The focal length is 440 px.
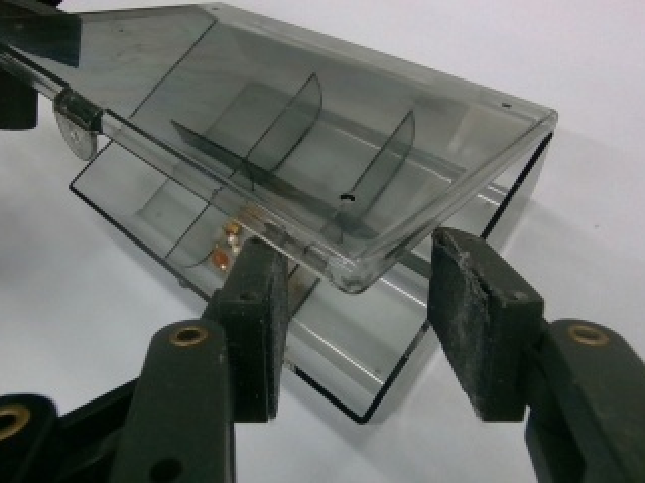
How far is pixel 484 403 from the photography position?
0.076 metres

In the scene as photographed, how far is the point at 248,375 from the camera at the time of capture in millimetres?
70

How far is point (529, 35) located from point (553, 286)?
0.138m

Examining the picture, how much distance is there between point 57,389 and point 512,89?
0.903 ft

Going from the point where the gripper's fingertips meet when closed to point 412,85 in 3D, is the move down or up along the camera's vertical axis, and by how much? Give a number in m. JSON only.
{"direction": "up", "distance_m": 0.071}

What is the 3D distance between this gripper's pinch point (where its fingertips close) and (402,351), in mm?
81

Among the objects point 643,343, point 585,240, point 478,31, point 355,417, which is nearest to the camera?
point 355,417

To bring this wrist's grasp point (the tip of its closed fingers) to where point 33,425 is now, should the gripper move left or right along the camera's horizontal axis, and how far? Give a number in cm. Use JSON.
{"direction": "left", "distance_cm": 4.6}

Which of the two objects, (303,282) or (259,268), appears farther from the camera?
(303,282)

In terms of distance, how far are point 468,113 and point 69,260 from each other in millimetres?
231

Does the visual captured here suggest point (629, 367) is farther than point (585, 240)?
No

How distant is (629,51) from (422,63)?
0.323ft

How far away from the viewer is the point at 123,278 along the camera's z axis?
0.783 feet

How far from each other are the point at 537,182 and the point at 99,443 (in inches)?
7.26

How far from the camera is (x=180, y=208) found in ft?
0.803

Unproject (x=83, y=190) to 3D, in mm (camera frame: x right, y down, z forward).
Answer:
(-121, -26, 221)

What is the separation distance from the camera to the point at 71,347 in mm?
230

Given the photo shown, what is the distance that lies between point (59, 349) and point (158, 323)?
0.060 meters

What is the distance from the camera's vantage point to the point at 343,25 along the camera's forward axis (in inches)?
10.62

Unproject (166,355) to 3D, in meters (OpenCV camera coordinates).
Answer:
(-0.023, 0.017, 0.064)

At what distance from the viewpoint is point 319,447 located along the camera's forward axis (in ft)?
0.574

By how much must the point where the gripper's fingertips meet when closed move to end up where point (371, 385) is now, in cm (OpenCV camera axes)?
(1.0, 5.2, 6.4)

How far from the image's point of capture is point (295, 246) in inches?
3.47

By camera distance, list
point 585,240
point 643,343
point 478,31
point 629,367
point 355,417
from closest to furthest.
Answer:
1. point 629,367
2. point 355,417
3. point 643,343
4. point 585,240
5. point 478,31

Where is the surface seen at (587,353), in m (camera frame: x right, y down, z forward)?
(0.039, 0.016, 0.064)

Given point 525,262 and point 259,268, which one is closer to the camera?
point 259,268

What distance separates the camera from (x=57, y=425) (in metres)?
0.057
